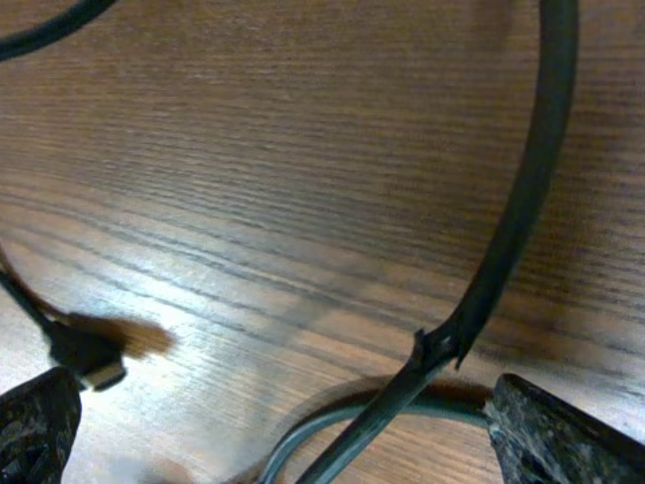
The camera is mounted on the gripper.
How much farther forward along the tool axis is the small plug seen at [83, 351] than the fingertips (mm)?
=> 71 mm
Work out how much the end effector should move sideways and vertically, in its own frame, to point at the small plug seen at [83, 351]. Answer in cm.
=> left: 8 cm; down: 5 cm
